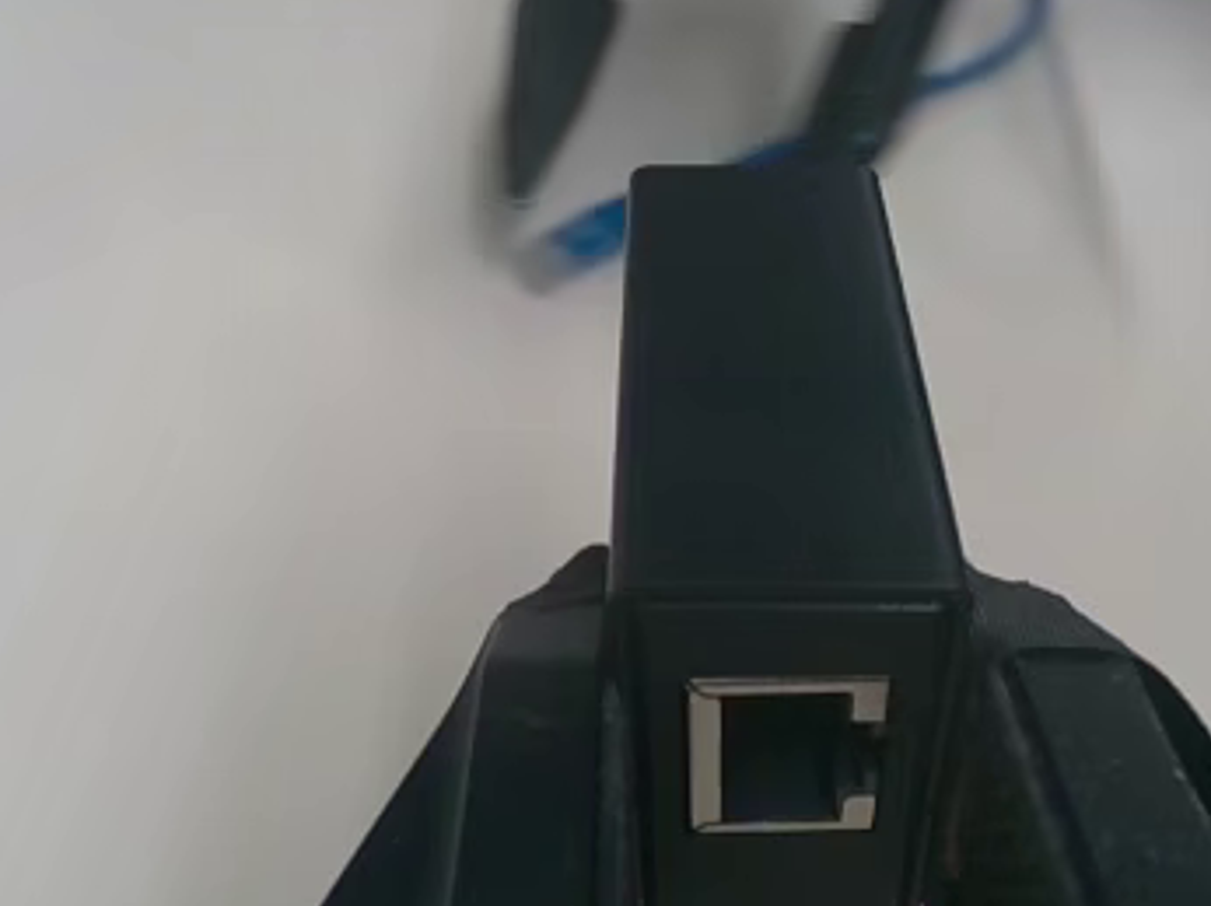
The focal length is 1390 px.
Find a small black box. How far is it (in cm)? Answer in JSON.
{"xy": [785, 557], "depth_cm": 7.7}
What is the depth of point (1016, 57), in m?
0.371
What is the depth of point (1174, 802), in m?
0.066
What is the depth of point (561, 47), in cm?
27.2
